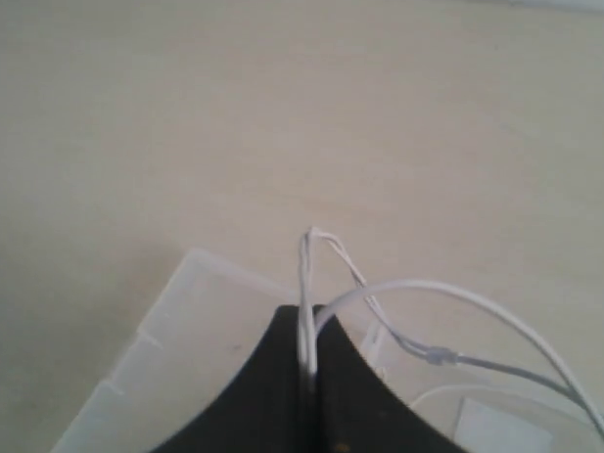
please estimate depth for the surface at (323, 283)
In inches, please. I'd estimate 9.2 in.
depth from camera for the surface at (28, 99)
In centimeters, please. About 35.0 cm.
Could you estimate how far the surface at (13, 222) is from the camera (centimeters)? It's about 28.4 cm away.
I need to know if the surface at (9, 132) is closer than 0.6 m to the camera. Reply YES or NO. YES.
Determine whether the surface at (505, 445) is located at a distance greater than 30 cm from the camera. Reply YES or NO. NO.
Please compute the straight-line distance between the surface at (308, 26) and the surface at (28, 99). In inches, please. Roughly 8.3 in in a straight line.
